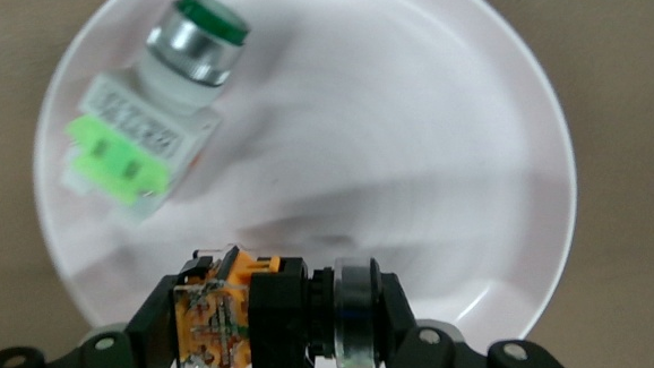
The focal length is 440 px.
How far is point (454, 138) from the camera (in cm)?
15.4
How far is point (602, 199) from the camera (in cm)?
15.7
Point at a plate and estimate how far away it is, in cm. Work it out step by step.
Pixel: (392, 131)
Edge pixels: (40, 118), (572, 152)
Apparent size = √((572 - 40)² + (152 - 118)²) = 533 px
Real size ≈ 17.3 cm
Distance = focal length · real size / apparent size = 440 · 17.3 / 533 = 14.3 cm
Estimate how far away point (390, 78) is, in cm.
15.0
